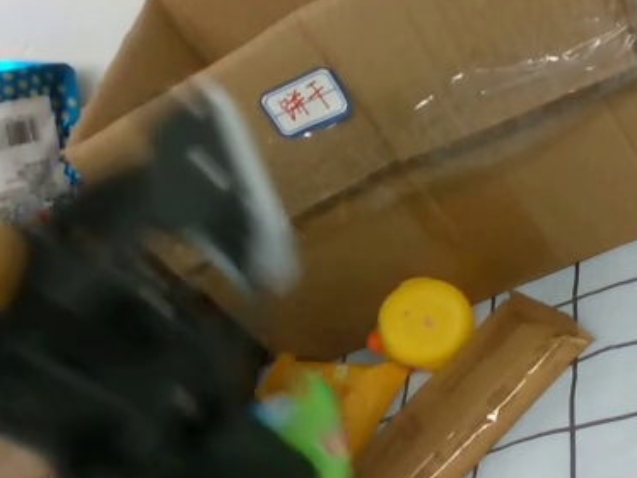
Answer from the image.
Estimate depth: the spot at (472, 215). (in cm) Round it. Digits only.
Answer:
49
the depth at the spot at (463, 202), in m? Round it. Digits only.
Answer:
0.49
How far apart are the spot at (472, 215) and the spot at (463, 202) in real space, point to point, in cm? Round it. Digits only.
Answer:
1
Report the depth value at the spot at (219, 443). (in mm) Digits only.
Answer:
339
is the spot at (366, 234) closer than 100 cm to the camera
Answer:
yes
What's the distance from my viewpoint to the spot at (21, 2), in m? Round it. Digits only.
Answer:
0.67
